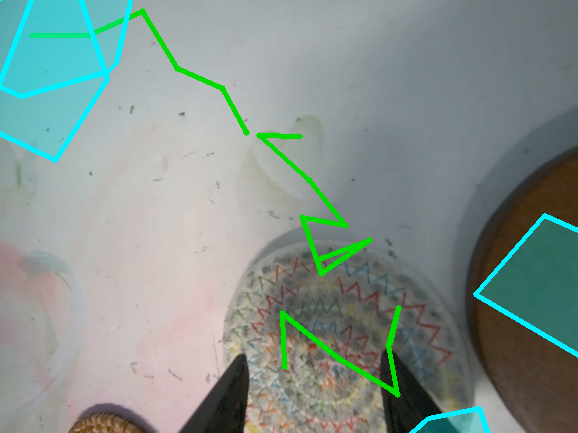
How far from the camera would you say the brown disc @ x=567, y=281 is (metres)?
0.070 meters
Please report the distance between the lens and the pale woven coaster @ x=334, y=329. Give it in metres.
0.103 meters
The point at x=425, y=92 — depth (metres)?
0.091 meters
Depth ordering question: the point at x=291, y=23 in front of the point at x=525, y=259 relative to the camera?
no
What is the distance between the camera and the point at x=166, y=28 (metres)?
0.134 meters
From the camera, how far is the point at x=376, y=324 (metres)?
0.095 meters
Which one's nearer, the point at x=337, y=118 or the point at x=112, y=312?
the point at x=337, y=118
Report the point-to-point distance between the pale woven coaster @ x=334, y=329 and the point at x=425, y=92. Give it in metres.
0.096 meters
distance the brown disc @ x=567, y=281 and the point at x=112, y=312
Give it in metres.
0.217 meters
